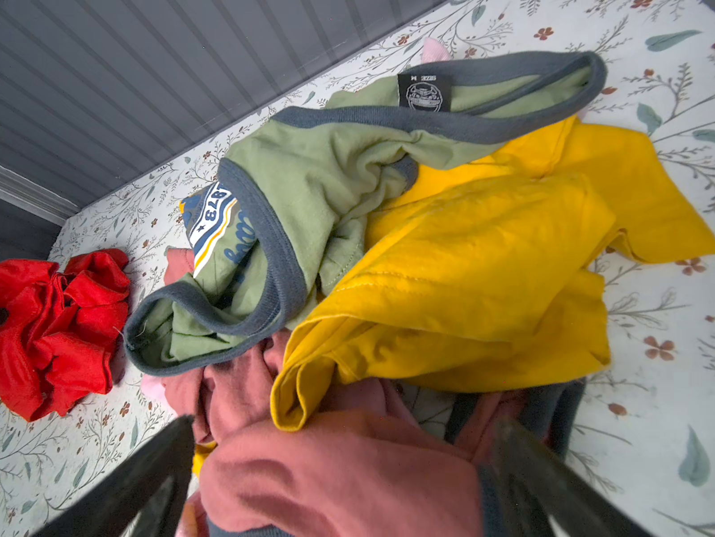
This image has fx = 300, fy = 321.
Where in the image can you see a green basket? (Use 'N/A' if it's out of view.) N/A
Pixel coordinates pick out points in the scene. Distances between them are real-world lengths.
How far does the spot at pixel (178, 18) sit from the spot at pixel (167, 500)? 572 mm
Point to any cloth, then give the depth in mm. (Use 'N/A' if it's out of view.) (47, 326), 378 mm
